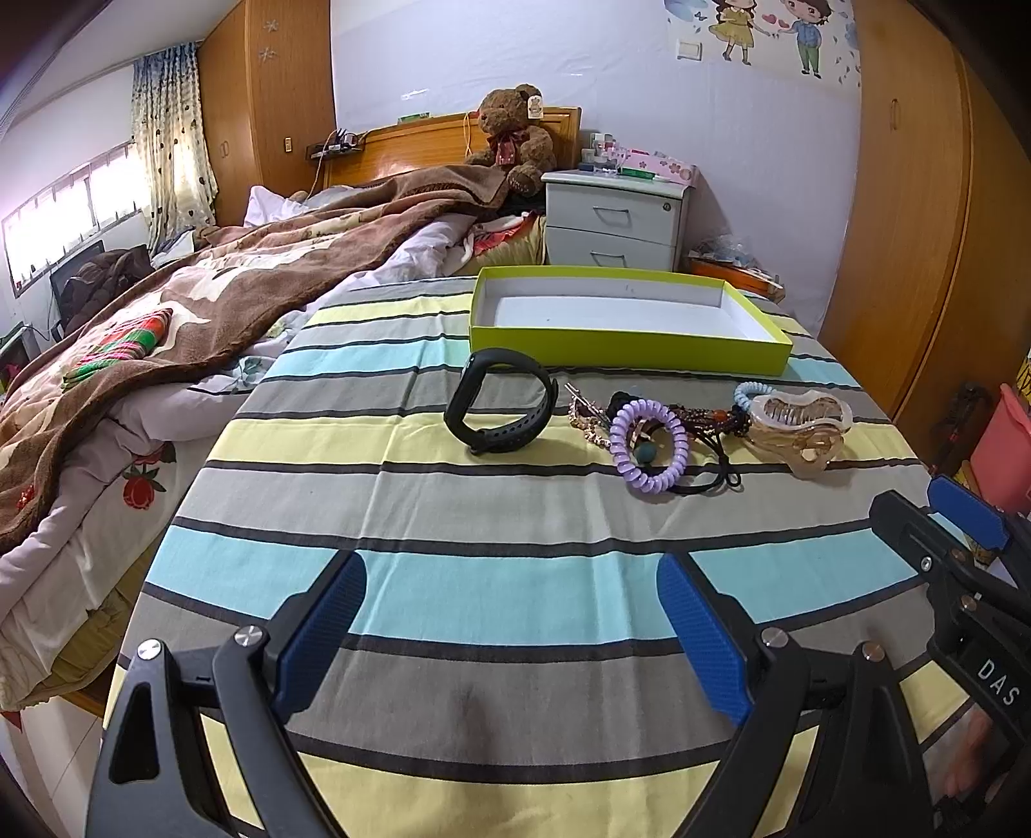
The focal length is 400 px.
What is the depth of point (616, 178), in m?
0.947
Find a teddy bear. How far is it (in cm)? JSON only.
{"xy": [520, 146], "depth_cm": 99.9}
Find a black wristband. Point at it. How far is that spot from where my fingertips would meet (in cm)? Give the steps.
Where the fingertips would meet: pixel (509, 546), depth ~ 13.1 cm
Black wristband: pixel (495, 440), depth ~ 23.1 cm
Ahead = object depth - fingertip depth = 23.1 - 13.1 = 10.0 cm
Right of the fingertips ~ -0.8 cm
Down from the fingertips ~ -3.6 cm
Total distance = sqrt(ahead**2 + right**2 + down**2) = sqrt(10.0**2 + (-0.8)**2 + (-3.6)**2) = 10.7 cm
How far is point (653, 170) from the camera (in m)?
1.028
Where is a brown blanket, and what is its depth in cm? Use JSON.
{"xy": [227, 292], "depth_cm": 62.5}
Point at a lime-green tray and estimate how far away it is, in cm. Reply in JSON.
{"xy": [567, 315], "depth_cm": 36.5}
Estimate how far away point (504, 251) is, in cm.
99.6
